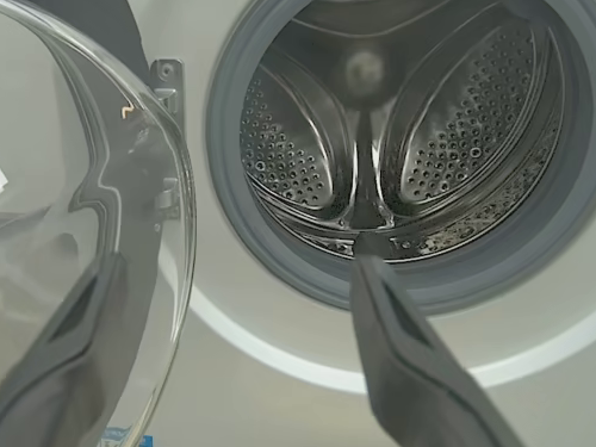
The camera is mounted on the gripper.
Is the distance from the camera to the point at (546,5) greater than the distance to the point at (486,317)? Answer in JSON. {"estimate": false}
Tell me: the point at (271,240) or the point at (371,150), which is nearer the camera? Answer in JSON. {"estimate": "point at (271,240)"}
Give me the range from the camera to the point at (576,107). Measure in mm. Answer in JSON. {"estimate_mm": 475}
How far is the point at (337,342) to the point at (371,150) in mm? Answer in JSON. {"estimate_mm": 333}
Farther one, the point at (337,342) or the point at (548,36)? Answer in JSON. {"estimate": "point at (337,342)"}
